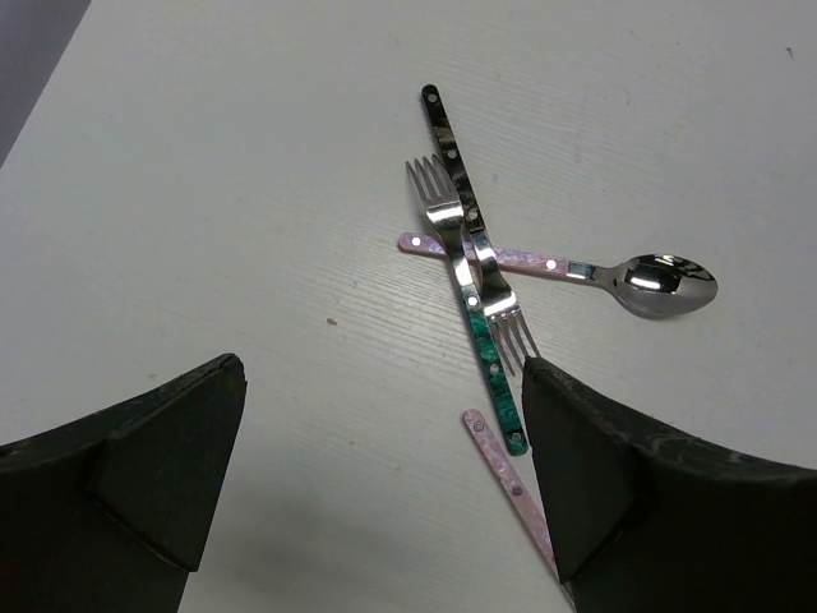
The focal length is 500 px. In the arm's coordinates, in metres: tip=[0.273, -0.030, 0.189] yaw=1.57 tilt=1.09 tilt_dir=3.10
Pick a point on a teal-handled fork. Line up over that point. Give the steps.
Teal-handled fork: pixel (493, 363)
Going straight down, the gripper lands at: (367, 392)
Offset right in the image ≈ 0.080 m
Offset up in the image ≈ 0.019 m
Image right, in the arm's axes = (cos(yaw), sin(yaw)) = (cos(1.57), sin(1.57)) = (0.001, 1.000)
Image up, in the arm's axes = (-sin(yaw), cos(yaw)) = (-1.000, 0.001)
Move = offset right × image right + offset up × image up = 0.080 × (0.001, 1.000) + 0.019 × (-1.000, 0.001) = (-0.019, 0.080) m
Goal = tip + move = (0.273, -0.030) + (-0.019, 0.080) = (0.254, 0.050) m
Length of the move = √((-0.019)² + 0.080²) = 0.082 m
Lined up already (within 0.02 m)? 0.082 ≥ 0.02, so no
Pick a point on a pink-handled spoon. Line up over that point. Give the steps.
Pink-handled spoon: pixel (664, 284)
Going straight down, the gripper lands at: (367, 392)
Offset right in the image ≈ 0.189 m
Offset up in the image ≈ 0.069 m
Image right, in the arm's axes = (cos(yaw), sin(yaw)) = (cos(1.57), sin(1.57)) = (0.001, 1.000)
Image up, in the arm's axes = (-sin(yaw), cos(yaw)) = (-1.000, 0.001)
Move = offset right × image right + offset up × image up = 0.189 × (0.001, 1.000) + 0.069 × (-1.000, 0.001) = (-0.069, 0.189) m
Goal = tip + move = (0.273, -0.030) + (-0.069, 0.189) = (0.204, 0.159) m
Length of the move = √((-0.069)² + 0.189²) = 0.201 m
Lined up already (within 0.02 m)? 0.201 ≥ 0.02, so no
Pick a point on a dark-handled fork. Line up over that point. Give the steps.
Dark-handled fork: pixel (447, 141)
Going straight down, the gripper lands at: (367, 392)
Offset right in the image ≈ 0.051 m
Offset up in the image ≈ 0.171 m
Image right, in the arm's axes = (cos(yaw), sin(yaw)) = (cos(1.57), sin(1.57)) = (0.001, 1.000)
Image up, in the arm's axes = (-sin(yaw), cos(yaw)) = (-1.000, 0.001)
Move = offset right × image right + offset up × image up = 0.051 × (0.001, 1.000) + 0.171 × (-1.000, 0.001) = (-0.171, 0.051) m
Goal = tip + move = (0.273, -0.030) + (-0.171, 0.051) = (0.102, 0.021) m
Length of the move = √((-0.171)² + 0.051²) = 0.178 m
Lined up already (within 0.02 m)? 0.178 ≥ 0.02, so no
